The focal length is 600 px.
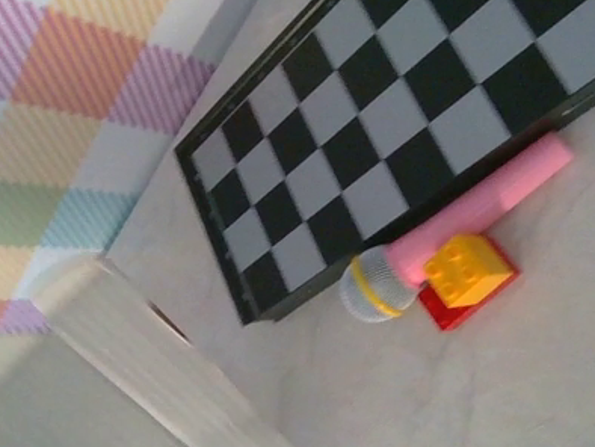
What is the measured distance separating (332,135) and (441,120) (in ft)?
0.281

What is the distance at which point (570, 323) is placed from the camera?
36.1 cm

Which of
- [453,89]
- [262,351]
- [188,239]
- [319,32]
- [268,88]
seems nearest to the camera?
[453,89]

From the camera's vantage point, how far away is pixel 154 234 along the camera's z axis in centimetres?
63.4

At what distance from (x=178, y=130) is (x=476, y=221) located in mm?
351

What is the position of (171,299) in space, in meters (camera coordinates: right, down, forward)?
(-0.130, 0.080, 0.614)

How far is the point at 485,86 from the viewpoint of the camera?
0.364 m

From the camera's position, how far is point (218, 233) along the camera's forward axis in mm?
511

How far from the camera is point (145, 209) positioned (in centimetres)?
64.5

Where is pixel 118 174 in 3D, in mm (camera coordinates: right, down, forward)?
(-184, -50, 622)

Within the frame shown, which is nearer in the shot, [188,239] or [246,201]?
[246,201]

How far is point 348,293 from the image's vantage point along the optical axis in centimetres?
41.4

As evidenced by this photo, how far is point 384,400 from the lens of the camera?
444 millimetres

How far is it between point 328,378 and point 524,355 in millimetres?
165

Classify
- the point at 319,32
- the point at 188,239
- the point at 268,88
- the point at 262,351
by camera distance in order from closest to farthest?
1. the point at 319,32
2. the point at 268,88
3. the point at 262,351
4. the point at 188,239

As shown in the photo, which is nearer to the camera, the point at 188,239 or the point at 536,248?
the point at 536,248

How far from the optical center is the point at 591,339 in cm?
35.2

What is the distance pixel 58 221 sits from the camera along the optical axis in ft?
2.059

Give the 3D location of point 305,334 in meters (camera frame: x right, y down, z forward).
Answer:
(0.007, 0.094, 0.497)

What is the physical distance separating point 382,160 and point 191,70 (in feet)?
0.816

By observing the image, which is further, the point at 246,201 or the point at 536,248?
the point at 246,201

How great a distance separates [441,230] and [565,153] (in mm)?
87
